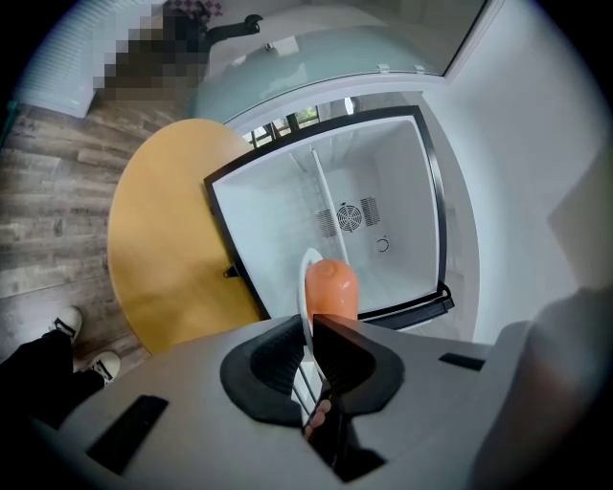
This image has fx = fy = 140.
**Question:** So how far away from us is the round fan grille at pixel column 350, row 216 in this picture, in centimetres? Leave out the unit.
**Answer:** 45.1

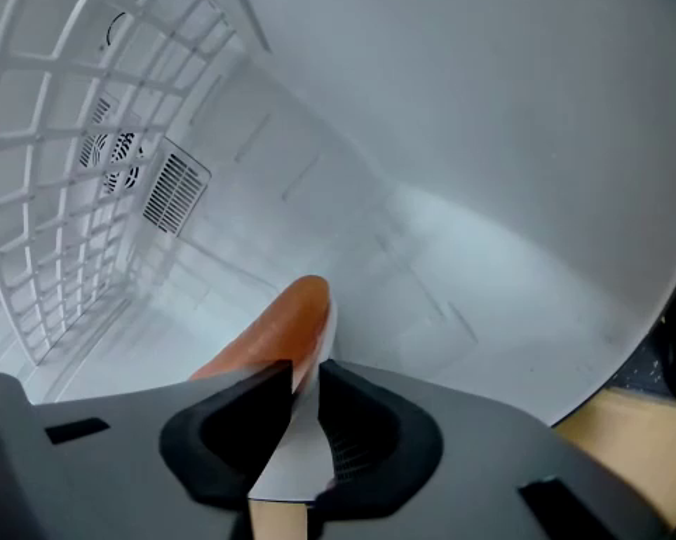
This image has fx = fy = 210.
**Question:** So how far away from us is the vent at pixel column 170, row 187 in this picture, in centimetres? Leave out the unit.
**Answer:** 17.6

